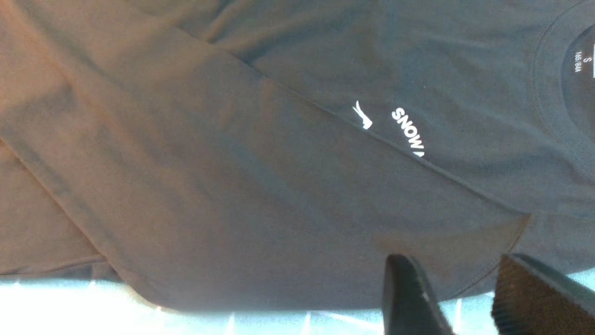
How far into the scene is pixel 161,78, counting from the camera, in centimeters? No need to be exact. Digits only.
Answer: 32
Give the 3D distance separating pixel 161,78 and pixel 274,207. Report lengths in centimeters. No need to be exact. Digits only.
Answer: 13
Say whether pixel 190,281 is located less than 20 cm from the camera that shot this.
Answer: No
